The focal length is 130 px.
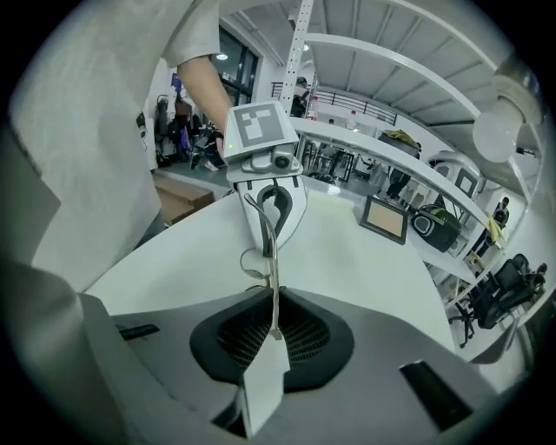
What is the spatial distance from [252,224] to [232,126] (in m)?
0.120

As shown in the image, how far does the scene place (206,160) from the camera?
95.83 inches

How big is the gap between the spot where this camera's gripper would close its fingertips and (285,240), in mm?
65

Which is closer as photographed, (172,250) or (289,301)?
(289,301)

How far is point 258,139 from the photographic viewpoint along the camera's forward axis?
0.133 m

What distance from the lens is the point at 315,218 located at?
13.27 inches

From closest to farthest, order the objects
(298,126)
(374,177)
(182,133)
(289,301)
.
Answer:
1. (289,301)
2. (298,126)
3. (182,133)
4. (374,177)

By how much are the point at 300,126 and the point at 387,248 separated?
1.744ft

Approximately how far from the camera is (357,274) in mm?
205

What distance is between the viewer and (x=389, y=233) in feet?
1.032

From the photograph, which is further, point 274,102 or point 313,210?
point 313,210

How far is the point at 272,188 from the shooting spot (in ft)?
0.551

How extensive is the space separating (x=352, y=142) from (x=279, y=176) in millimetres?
467

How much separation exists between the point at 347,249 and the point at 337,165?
401.6 cm

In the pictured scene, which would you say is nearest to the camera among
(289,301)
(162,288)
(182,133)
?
(289,301)

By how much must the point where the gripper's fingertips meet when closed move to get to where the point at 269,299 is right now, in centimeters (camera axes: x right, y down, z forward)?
(0.0, 0.9, -1.0)

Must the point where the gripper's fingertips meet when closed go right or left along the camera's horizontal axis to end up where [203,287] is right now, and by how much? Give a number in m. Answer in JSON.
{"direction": "left", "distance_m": 0.090}

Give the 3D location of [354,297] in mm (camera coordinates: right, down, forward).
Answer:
(115, 115, 167)

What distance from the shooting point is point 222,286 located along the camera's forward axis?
0.508ft

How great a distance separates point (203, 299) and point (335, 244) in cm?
25.5

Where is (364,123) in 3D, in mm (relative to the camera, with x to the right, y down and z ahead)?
(3343, -3799, 3816)

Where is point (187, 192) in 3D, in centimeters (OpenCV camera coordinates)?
(-115.5, -37.7, 145.8)

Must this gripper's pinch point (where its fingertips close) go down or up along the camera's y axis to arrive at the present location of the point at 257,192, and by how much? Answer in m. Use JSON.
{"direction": "up", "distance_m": 0.091}

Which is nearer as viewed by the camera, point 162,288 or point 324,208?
point 162,288

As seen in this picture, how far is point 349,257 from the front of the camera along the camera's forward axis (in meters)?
0.237

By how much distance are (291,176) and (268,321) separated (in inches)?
6.54

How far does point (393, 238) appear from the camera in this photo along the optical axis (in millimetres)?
308
